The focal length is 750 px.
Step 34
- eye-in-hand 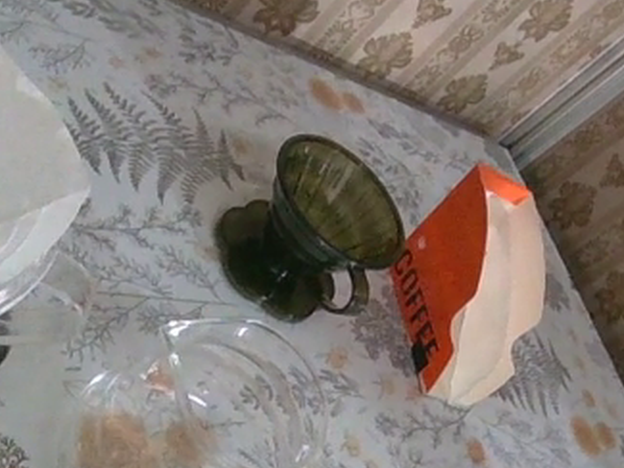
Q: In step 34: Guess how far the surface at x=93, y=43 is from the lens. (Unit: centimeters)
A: That's 55.1 cm.
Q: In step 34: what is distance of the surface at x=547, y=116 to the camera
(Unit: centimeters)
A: Roughly 96.9 cm from the viewpoint.
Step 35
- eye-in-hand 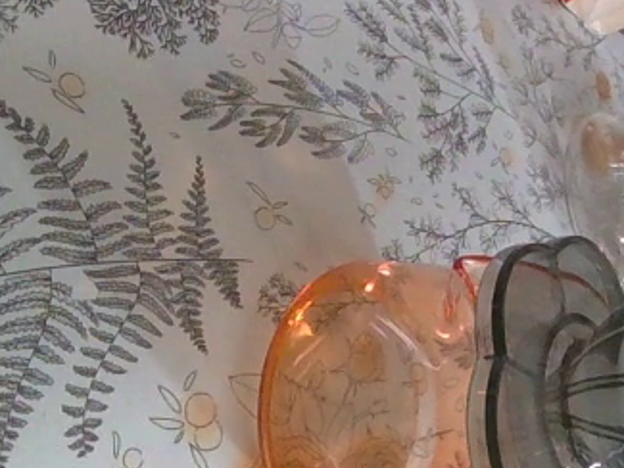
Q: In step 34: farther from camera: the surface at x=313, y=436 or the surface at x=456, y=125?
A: The surface at x=456, y=125.
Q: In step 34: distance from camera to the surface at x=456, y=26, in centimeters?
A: Approximately 81.3 cm.
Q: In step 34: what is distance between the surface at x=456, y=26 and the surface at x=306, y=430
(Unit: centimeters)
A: Somewhere around 51.9 cm.
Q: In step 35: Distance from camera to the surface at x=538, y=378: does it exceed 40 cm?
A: No.
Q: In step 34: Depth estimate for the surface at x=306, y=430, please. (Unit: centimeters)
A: I'd say 46.8 cm.
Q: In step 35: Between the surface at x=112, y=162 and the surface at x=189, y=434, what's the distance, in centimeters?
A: Estimated: 8.1 cm.
